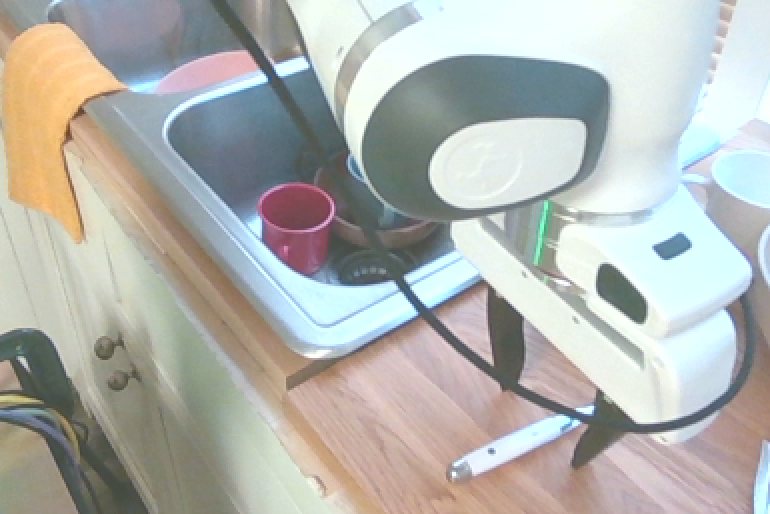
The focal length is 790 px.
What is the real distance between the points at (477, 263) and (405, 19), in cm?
22.7
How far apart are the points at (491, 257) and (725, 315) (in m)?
0.15
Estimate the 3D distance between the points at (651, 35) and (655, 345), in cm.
15.1
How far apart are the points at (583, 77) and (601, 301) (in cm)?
12.8
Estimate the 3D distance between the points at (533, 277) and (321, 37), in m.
0.19
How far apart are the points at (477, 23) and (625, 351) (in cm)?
20.4
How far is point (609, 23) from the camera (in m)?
0.33
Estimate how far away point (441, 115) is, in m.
0.32
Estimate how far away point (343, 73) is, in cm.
36.4
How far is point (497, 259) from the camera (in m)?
0.50
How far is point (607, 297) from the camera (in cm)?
39.0
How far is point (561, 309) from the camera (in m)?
0.46
